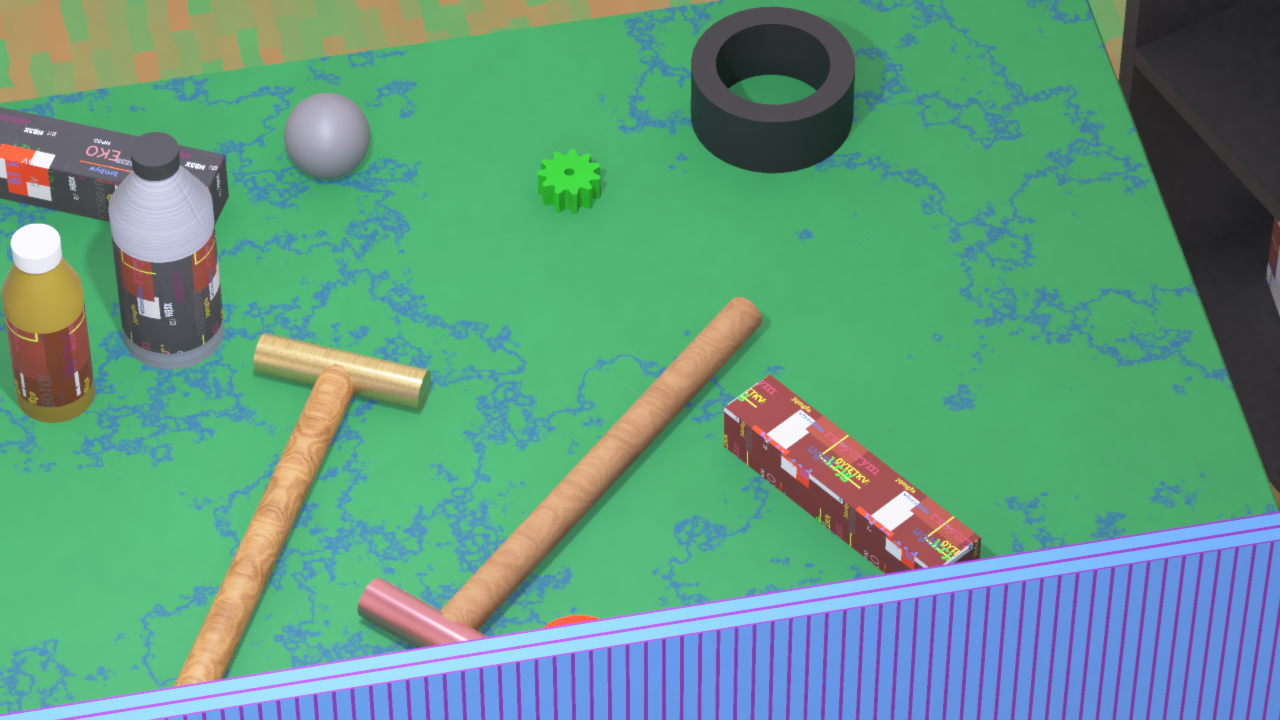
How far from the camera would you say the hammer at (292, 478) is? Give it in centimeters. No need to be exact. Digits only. 313
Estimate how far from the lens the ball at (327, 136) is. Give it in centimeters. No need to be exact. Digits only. 329
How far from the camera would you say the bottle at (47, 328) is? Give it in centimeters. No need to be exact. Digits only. 313
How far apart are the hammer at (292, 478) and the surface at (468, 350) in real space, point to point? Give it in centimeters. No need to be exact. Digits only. 17
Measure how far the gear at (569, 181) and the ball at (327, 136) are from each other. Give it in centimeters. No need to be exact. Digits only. 16
